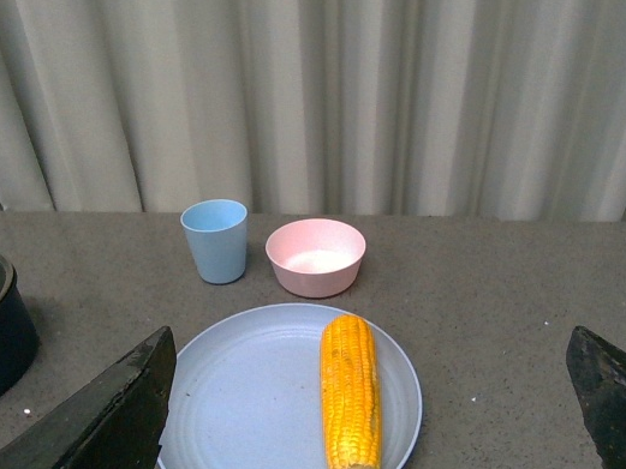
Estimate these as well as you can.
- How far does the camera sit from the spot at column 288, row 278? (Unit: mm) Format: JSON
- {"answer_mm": 550}
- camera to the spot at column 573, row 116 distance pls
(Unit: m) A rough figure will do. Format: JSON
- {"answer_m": 0.65}
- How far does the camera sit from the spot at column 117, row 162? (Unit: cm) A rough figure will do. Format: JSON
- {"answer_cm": 71}
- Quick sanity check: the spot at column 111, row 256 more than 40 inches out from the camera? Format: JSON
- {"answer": false}
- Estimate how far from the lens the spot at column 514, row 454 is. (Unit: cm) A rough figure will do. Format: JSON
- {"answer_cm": 38}
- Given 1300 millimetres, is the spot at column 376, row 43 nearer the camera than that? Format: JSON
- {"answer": true}
